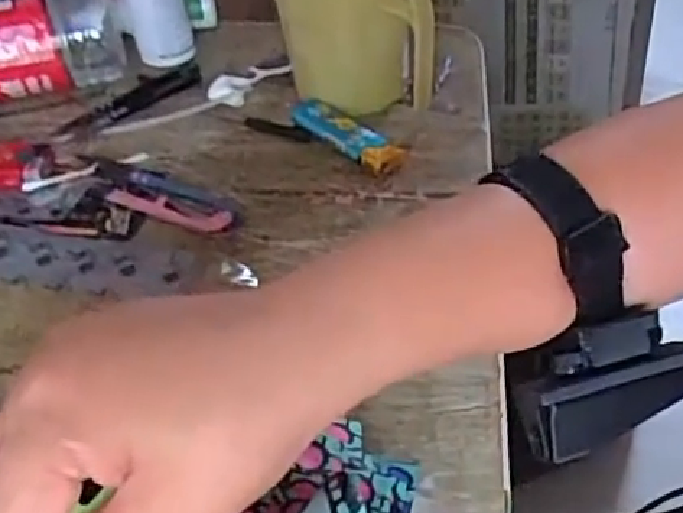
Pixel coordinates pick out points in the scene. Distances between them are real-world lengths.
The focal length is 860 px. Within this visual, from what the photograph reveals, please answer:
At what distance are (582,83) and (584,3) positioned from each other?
5.72 inches

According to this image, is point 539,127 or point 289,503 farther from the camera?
point 539,127

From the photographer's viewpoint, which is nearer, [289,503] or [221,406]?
[221,406]

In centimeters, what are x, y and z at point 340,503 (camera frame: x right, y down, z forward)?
(0.1, 7.0, 24.6)

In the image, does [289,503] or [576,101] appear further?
[576,101]

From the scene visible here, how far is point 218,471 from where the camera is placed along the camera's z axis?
0.243 metres

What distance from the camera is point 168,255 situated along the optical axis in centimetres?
48.5

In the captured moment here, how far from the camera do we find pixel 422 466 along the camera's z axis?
1.235ft

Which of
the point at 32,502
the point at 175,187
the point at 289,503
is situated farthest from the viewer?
the point at 175,187

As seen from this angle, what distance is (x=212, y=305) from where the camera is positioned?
0.270 meters

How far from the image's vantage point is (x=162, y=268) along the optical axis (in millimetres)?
478

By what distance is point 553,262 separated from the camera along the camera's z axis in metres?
0.279

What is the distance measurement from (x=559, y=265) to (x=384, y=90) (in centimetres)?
30.4

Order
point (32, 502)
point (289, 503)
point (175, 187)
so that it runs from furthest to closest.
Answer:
point (175, 187) > point (289, 503) > point (32, 502)

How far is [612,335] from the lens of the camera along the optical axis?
28.5 cm

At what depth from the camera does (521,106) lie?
153.4 centimetres

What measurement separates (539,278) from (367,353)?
0.066 meters

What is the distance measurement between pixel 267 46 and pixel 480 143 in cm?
18.8

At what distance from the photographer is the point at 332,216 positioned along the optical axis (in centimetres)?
49.9

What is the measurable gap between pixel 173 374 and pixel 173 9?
41.8cm

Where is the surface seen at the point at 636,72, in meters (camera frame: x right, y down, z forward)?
(0.625, -0.391, 1.747)

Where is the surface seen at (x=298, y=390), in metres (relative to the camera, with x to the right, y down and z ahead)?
(-0.011, 0.038, 0.249)

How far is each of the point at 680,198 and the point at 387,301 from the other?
129 mm
